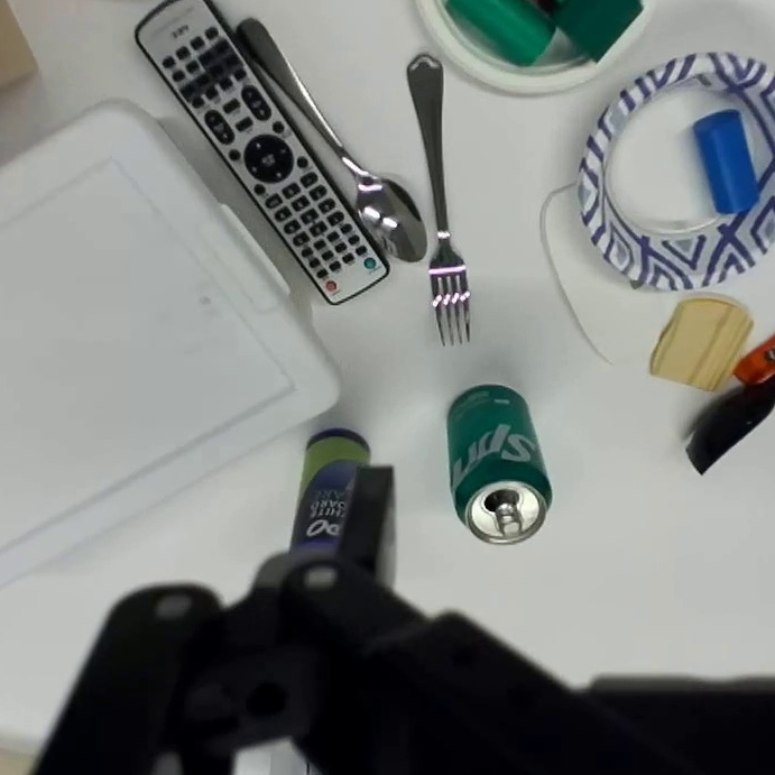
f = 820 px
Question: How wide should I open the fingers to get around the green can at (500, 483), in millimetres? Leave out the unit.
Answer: 63

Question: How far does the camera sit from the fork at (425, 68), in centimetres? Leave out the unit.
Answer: 50.1

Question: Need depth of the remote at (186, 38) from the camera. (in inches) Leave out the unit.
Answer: 18.3

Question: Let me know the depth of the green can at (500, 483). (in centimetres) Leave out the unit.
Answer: 52.1

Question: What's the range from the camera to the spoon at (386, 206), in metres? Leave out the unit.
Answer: 0.531

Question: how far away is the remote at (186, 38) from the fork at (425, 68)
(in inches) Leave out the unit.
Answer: 5.4

